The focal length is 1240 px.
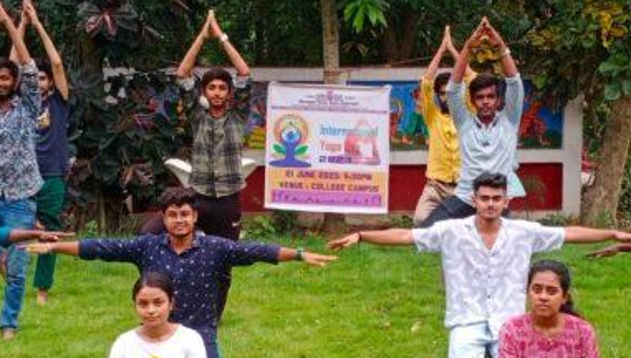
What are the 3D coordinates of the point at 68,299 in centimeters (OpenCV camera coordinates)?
(-195, 95, 983)

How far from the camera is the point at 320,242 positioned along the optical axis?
12.2 m

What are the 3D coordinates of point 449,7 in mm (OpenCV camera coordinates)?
(1459, -1859, 13506)

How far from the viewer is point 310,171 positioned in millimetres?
12471

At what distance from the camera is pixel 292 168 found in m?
12.5

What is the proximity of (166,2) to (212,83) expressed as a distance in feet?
15.8

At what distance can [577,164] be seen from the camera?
43.5 feet

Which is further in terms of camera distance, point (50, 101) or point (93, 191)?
point (93, 191)

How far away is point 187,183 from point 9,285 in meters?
1.45

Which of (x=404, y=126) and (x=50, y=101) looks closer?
(x=50, y=101)

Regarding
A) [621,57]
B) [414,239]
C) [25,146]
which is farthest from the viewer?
[621,57]

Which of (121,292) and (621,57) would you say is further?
(621,57)

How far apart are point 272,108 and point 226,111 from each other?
3728mm

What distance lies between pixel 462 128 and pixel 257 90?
460 centimetres

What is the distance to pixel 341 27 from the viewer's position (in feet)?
46.6

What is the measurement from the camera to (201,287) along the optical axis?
280 inches

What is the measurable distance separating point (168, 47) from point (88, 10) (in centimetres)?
210

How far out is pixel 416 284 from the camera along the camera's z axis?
10.2m

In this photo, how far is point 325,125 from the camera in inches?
491

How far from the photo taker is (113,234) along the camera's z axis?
1238 cm

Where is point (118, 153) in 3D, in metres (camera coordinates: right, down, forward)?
(-1.90, -0.24, 12.09)

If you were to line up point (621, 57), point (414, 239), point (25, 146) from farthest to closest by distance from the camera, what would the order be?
point (621, 57), point (25, 146), point (414, 239)

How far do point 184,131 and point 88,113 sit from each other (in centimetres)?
98
